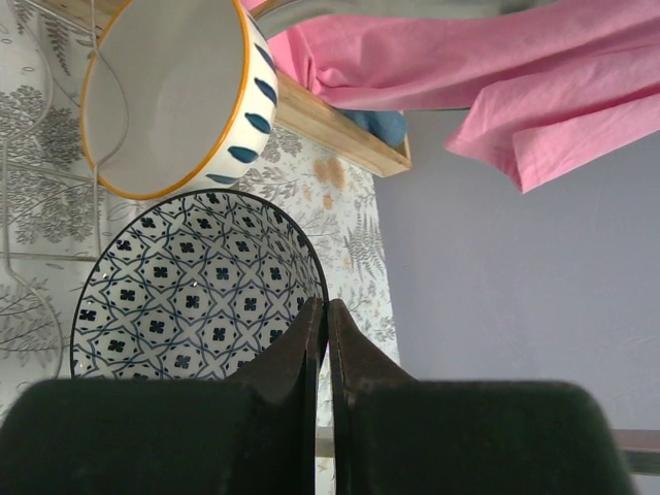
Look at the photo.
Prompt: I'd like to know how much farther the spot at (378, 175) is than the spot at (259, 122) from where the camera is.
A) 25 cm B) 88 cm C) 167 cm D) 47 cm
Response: D

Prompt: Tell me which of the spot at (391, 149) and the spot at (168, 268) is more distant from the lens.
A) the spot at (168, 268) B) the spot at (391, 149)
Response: B

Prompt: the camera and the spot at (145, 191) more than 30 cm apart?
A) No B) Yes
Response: A

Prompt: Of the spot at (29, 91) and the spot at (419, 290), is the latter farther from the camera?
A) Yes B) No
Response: A

